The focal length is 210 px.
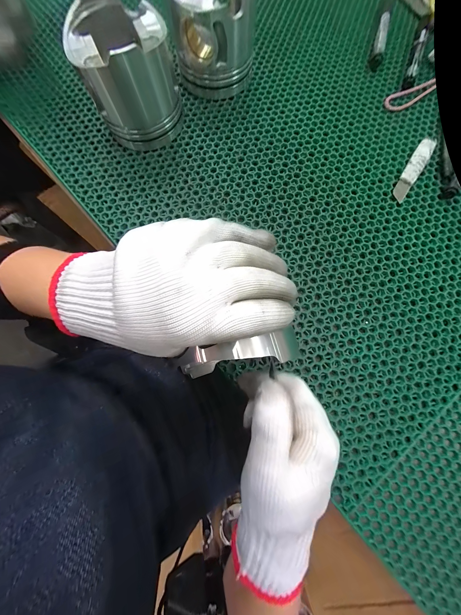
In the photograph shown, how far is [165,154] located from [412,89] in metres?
0.384

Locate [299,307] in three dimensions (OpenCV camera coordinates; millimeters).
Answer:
(85, 0, 255)

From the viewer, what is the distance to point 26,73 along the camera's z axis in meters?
0.321

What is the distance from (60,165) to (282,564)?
482mm

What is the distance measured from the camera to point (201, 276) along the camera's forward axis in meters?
0.124

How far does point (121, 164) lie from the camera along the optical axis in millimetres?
296

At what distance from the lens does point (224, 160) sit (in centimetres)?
29.6

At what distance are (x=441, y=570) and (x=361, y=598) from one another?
2.509ft

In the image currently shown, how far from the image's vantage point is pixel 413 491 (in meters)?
0.218

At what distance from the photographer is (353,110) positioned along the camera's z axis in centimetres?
30.9

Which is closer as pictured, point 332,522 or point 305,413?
point 305,413

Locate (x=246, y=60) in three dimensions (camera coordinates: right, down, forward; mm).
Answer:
(22, -349, 291)

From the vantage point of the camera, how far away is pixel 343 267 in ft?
0.865

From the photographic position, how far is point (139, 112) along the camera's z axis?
0.881ft

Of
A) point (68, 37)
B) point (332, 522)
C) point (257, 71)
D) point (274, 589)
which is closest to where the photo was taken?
point (274, 589)

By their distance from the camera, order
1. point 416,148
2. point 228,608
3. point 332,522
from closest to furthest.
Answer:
point 228,608 < point 416,148 < point 332,522

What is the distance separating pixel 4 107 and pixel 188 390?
0.520 meters

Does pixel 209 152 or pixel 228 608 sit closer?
pixel 228 608

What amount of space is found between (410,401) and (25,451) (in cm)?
34.9

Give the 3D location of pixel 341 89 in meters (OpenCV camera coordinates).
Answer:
(0.171, -0.335, 0.317)

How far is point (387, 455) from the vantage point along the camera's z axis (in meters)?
0.224

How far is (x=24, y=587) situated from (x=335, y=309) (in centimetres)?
30.4
